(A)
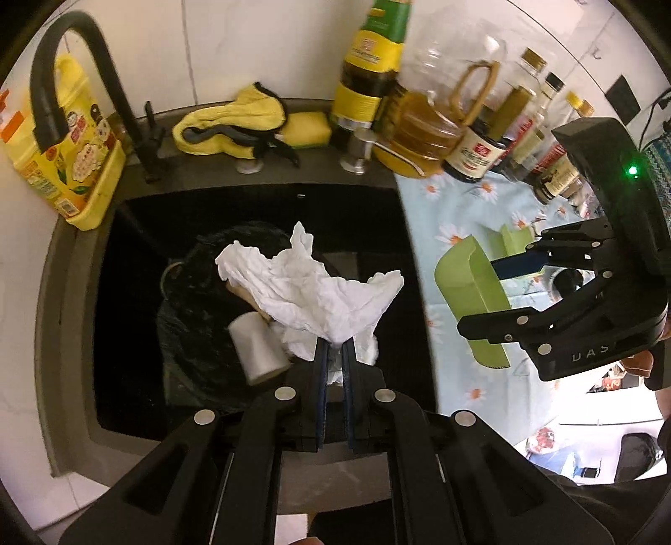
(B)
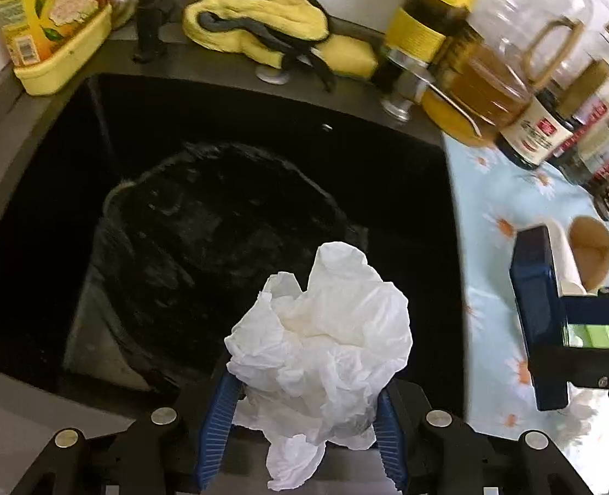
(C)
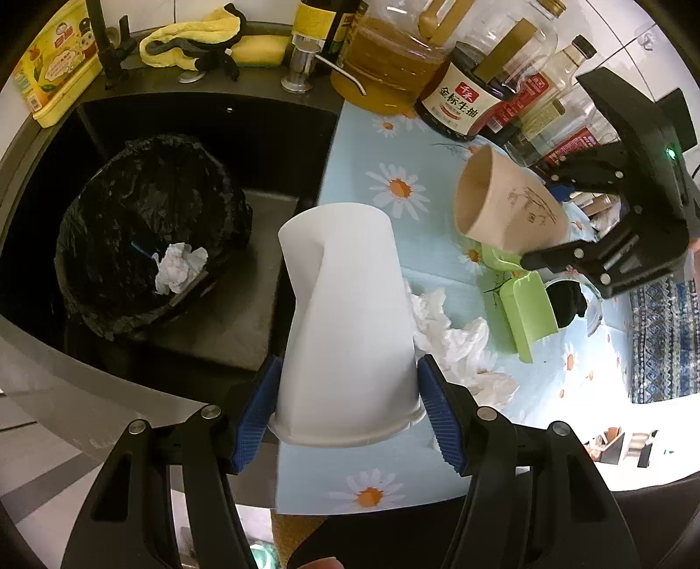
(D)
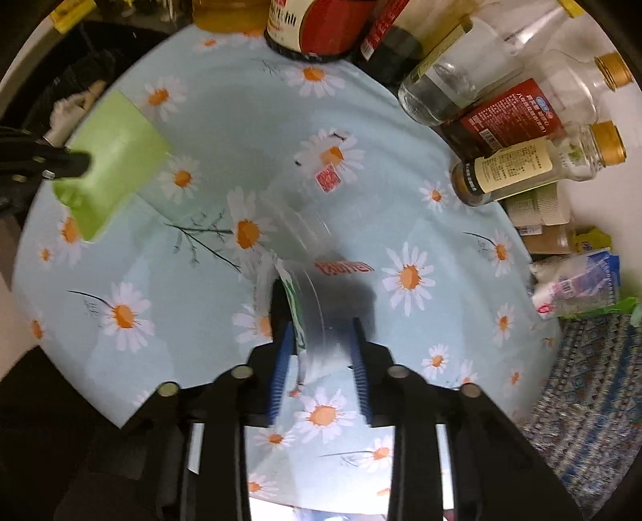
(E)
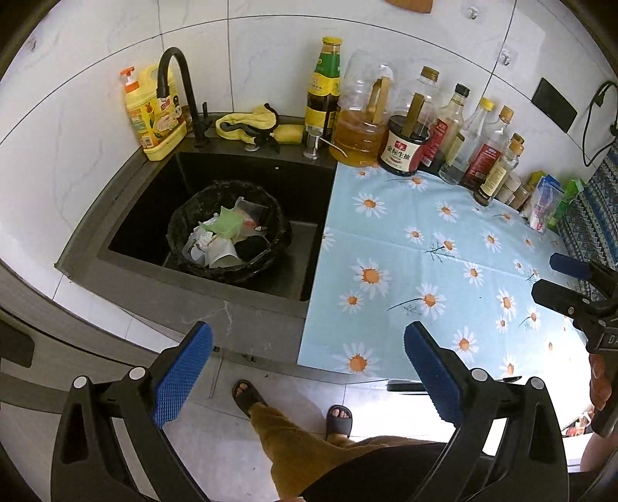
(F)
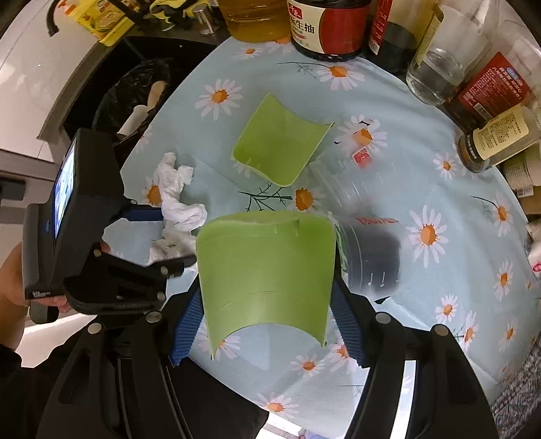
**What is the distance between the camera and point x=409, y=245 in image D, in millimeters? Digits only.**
217

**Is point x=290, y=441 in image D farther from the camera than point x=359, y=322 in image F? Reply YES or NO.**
YES

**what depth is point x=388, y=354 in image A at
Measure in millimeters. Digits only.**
306

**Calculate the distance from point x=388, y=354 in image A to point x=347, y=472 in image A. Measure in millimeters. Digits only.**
150

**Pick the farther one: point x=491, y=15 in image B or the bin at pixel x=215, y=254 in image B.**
bin at pixel x=215, y=254 in image B

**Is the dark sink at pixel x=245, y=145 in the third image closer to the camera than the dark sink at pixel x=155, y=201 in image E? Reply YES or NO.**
YES

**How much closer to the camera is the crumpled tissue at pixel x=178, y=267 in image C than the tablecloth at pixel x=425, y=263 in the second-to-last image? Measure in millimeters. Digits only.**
80

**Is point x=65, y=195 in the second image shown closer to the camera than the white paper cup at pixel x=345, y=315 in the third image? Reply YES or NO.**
NO

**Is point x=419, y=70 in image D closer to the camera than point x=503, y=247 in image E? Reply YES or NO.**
YES

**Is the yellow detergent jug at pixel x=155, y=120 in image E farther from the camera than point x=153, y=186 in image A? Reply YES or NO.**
YES

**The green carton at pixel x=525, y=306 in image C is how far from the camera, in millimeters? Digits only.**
244

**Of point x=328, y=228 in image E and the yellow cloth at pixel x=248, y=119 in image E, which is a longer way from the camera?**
yellow cloth at pixel x=248, y=119 in image E

